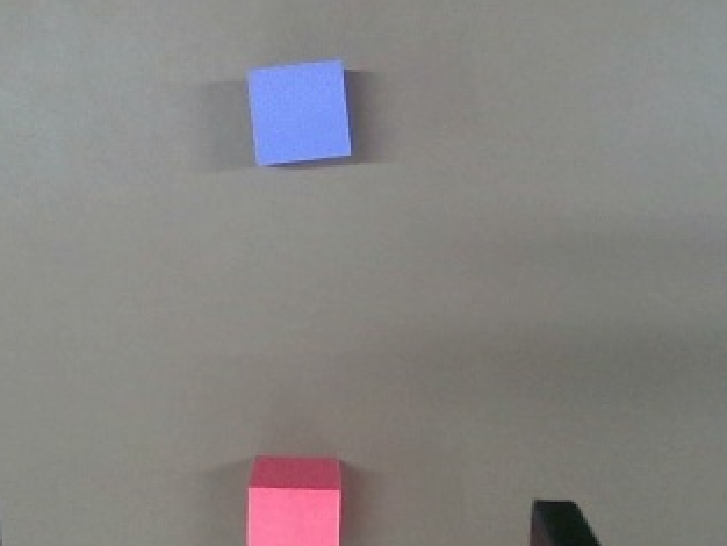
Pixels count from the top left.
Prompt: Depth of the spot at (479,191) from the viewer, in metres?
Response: 0.631

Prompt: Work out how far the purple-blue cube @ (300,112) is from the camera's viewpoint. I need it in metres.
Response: 0.561

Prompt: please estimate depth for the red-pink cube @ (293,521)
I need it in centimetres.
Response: 59.5

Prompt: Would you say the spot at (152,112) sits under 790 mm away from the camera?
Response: yes

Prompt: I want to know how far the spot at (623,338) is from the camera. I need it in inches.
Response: 25.5

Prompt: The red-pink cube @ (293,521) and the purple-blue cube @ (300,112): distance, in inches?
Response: 10.4

